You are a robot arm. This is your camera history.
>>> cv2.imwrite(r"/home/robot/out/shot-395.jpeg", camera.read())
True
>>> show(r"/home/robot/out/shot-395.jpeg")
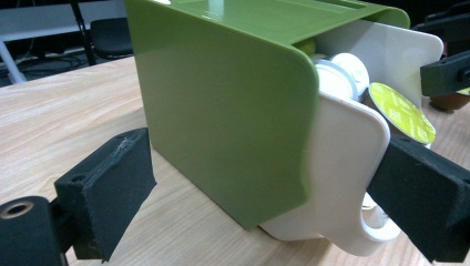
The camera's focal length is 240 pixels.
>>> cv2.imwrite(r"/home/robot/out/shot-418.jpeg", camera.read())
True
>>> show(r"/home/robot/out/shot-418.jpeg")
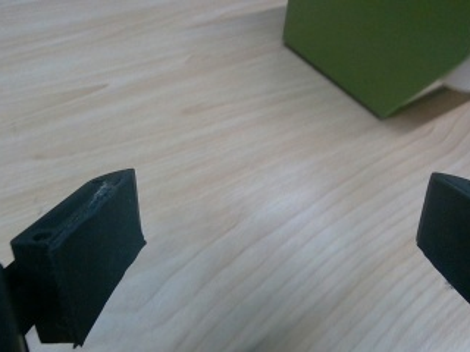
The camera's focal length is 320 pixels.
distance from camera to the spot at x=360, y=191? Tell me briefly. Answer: 18.1 centimeters.
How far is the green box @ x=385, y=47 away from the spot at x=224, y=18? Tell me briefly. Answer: Roughly 17.1 centimeters in a straight line.
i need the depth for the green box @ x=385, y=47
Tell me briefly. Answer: The camera is 19.4 centimeters from the green box @ x=385, y=47.
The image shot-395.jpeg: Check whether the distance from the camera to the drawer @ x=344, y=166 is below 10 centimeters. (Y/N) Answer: Y
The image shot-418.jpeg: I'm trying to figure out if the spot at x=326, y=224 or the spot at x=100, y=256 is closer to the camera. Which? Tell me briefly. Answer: Pretty sure it's the spot at x=100, y=256.
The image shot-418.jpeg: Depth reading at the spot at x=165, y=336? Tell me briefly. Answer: The camera is 13.1 centimeters from the spot at x=165, y=336.
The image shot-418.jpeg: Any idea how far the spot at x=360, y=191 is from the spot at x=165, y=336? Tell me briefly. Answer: 12.6 centimeters or so.
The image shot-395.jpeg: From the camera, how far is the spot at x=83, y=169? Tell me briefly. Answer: Looks like 6.5 centimeters.
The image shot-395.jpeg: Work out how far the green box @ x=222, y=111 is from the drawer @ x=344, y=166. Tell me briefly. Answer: I get 6.8 centimeters.
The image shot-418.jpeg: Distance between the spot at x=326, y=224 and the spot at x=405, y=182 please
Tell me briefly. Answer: Approximately 6.1 centimeters.
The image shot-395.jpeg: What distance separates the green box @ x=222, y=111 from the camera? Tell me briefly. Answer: Maybe 13.0 centimeters.
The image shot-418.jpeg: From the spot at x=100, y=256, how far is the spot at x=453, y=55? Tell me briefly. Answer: Estimated: 18.9 centimeters.
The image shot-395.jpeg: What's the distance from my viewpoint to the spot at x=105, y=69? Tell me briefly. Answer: Somewhere near 33.8 centimeters.
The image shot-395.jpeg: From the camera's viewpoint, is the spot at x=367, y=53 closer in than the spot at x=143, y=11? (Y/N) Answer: N
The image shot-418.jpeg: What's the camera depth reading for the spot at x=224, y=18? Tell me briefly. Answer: I'd estimate 30.9 centimeters.
